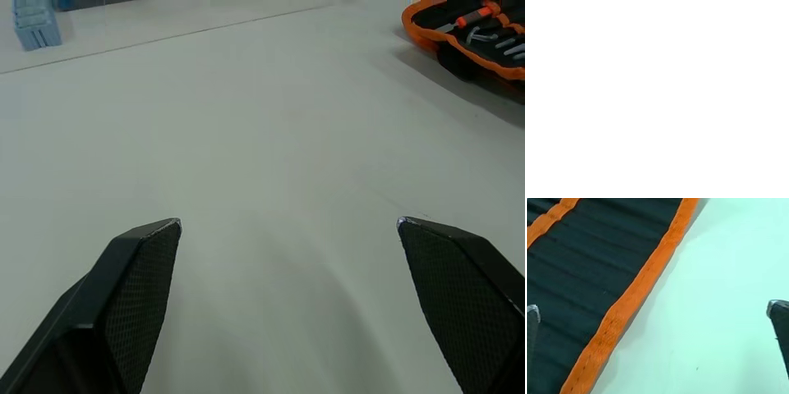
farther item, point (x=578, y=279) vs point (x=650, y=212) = point (x=650, y=212)
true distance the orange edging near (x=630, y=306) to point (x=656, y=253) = 4 cm
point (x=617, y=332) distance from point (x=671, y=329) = 3 cm
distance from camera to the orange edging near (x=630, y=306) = 16 cm
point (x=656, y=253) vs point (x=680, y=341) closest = point (x=680, y=341)
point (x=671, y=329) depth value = 17 cm
